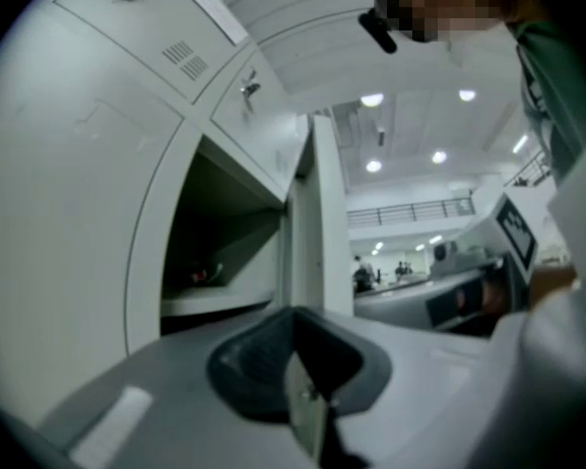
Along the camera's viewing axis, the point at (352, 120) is 365 cm out.
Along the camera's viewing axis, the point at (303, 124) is 143 cm out.
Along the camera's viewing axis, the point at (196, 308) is 18 cm out.
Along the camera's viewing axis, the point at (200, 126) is 15 cm out.
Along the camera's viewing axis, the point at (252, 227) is 44 cm out.
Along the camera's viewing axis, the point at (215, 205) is 40 cm out.
